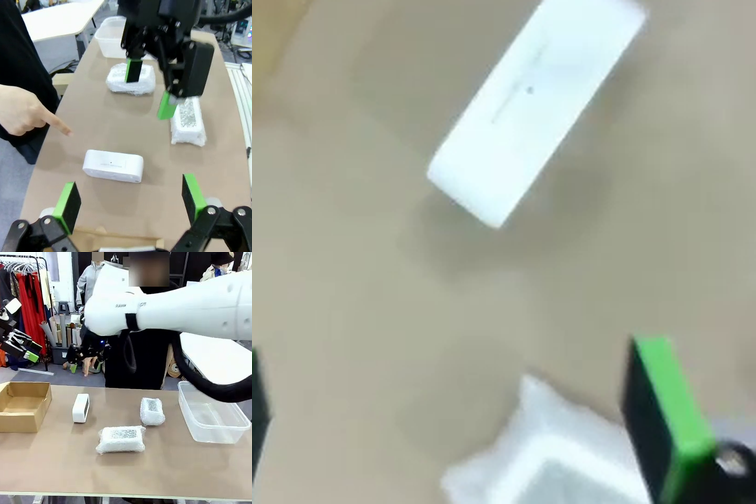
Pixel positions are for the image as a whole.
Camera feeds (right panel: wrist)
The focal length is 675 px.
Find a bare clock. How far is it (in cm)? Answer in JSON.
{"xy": [537, 95], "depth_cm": 32.3}
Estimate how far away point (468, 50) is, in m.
0.400
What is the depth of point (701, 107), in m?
0.380
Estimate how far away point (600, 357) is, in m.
0.396
